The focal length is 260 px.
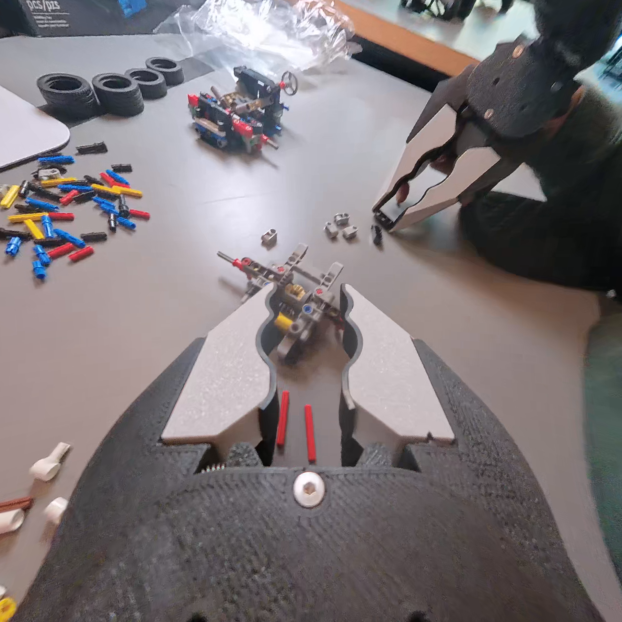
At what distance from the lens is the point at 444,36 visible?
1.586 ft

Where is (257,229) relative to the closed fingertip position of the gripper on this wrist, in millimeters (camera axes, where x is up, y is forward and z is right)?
(61, 90, -50)

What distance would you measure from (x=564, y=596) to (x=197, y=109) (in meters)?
0.381

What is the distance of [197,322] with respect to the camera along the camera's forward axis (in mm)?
186

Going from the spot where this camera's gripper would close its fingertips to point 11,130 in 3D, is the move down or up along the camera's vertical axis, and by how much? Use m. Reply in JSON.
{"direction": "up", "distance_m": 0.152}

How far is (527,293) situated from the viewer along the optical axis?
267mm

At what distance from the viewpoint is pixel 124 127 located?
278 mm

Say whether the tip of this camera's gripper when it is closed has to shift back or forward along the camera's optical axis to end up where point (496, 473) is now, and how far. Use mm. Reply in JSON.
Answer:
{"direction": "back", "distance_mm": 96}

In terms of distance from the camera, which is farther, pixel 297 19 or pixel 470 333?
pixel 297 19

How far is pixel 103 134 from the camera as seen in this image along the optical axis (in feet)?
0.878

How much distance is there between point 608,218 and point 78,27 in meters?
0.686

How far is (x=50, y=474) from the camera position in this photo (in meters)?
0.127

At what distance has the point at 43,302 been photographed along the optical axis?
0.566 feet

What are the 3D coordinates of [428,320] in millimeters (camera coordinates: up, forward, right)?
(-8, 226, 102)

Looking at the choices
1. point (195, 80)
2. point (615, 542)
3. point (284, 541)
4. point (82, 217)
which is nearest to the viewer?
point (284, 541)

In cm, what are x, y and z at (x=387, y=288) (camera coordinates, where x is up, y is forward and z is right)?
(2.1, 23.6, 6.9)

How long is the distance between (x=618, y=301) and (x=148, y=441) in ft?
1.451

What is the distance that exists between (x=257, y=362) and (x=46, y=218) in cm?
23.4

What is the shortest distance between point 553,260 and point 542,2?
21.6 cm

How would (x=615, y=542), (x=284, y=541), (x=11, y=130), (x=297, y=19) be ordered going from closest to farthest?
(x=284, y=541), (x=615, y=542), (x=11, y=130), (x=297, y=19)

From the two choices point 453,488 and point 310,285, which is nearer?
point 453,488

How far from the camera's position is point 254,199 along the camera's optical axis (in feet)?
0.859

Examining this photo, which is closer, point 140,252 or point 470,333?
point 140,252

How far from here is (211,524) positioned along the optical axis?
0.046 meters

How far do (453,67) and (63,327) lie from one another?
67.7 cm

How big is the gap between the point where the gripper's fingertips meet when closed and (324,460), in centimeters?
10.5

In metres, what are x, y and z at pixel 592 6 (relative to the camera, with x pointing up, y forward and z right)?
(0.151, 0.129, 0.140)
